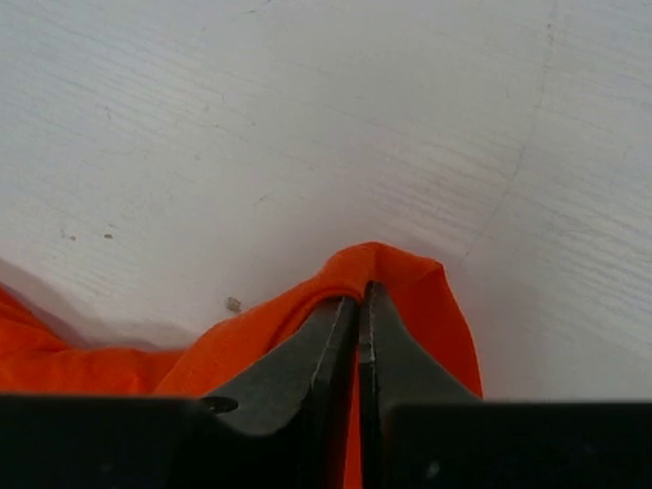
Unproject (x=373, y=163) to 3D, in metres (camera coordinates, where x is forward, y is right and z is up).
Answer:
(0.200, 0.016, 0.027)

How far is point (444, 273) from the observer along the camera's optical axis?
7.62 inches

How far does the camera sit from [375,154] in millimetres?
200

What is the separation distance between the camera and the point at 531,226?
0.19 m

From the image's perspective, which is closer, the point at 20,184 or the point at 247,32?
the point at 247,32

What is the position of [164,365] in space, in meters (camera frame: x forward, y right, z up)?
(0.218, -0.056, -0.042)

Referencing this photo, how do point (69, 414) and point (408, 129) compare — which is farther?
point (408, 129)

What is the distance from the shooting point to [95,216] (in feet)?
0.76

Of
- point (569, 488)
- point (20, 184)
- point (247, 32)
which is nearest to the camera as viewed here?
point (569, 488)

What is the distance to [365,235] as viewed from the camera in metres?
0.20

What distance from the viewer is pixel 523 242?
18.7 centimetres

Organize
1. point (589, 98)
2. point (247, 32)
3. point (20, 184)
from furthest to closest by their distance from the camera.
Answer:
point (20, 184) > point (247, 32) > point (589, 98)

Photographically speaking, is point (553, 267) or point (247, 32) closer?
point (553, 267)

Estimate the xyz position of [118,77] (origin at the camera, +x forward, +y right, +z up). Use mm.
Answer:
(226, -75, 61)

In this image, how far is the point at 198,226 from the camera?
0.720 feet

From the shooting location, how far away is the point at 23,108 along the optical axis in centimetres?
23.8

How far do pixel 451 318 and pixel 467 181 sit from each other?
1.75 inches

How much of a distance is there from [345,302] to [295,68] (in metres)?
0.11

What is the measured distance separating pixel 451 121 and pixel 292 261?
0.235 ft

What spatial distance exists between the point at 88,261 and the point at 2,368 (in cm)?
4.8

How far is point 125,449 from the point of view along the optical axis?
0.03 metres

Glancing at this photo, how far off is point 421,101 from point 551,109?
0.04m

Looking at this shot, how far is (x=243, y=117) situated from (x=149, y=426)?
188 millimetres
